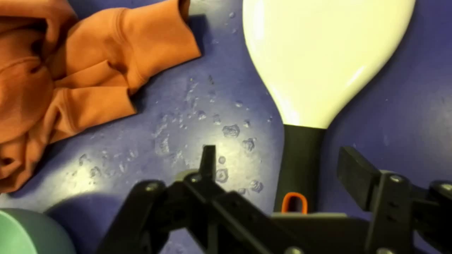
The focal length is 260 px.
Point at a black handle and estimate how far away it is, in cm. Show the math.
Position in the image: (303, 138)
Opposite edges: (281, 168), (318, 172)
Size in the image = √((318 − 281)² + (172 − 168)²) = 37 px
Real size ≈ 3.3 cm
Depth = focal length × real size ÷ size in the image = 260 × 3.3 ÷ 37 = 23.2 cm
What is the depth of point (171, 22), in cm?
26.7
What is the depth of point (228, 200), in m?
0.094
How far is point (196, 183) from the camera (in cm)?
11.4
